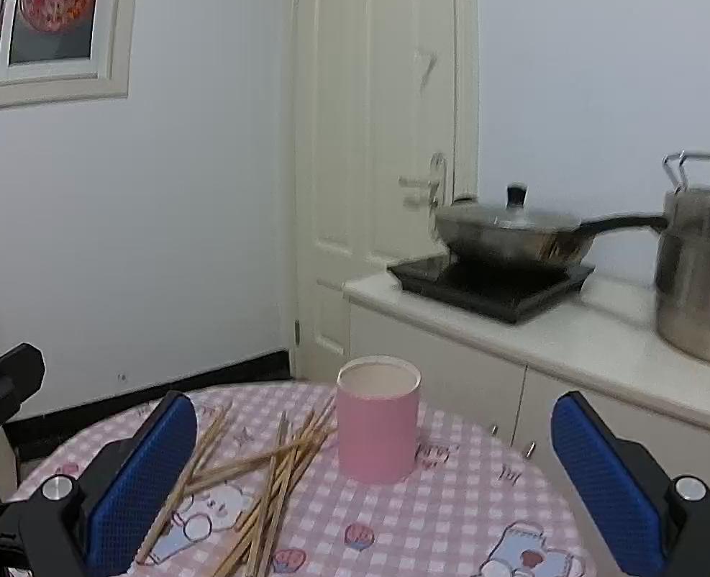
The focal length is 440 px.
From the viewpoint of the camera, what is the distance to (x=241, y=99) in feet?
5.513

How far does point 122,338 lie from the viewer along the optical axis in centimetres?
160.1

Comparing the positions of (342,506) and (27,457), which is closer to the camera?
(342,506)

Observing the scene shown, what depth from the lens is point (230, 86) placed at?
1638mm

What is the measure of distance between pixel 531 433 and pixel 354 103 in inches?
49.31

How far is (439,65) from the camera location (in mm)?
1142

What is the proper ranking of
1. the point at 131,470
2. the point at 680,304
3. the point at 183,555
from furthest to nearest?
the point at 680,304 → the point at 183,555 → the point at 131,470

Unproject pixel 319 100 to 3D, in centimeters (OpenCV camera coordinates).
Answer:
(-14.3, -72.1, 160.1)

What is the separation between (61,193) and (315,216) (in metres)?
1.004

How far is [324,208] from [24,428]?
153.5 cm

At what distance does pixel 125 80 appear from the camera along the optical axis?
136.9cm

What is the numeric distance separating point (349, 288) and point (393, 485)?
0.472 meters

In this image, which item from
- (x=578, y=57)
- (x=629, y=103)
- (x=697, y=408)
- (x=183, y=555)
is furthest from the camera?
(x=578, y=57)

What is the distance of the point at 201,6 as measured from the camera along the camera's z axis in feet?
4.762

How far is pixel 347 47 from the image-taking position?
142.7 centimetres

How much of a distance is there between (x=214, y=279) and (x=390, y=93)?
1035mm

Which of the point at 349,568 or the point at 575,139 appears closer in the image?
the point at 349,568

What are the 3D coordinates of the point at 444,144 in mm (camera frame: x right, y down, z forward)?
(253, -406, 1192)

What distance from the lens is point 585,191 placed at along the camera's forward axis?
0.905 m

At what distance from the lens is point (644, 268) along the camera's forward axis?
2.733 ft

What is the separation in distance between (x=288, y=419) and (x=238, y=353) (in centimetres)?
150.1

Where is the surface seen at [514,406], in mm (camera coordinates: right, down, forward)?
(226, 170, 591)

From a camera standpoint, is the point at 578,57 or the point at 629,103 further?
the point at 578,57
